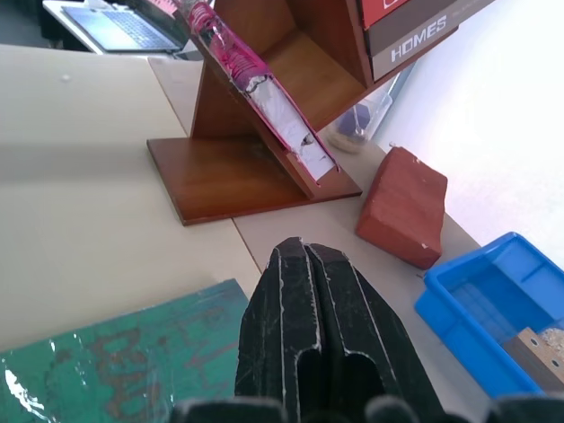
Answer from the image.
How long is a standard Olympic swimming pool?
A standard Olympic swimming pool is 50 metres long.

Is the book at (x=254, y=83) farther from the camera than the surface at (x=431, y=324), or is it the other way around? Answer in a sentence.
The surface at (x=431, y=324) is farther.

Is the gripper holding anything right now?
Nothing that can be seen

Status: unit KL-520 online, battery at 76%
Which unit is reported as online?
KL-520

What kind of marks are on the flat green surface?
Reddish-brown smudges and scuffs

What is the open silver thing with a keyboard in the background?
It is a laptop.

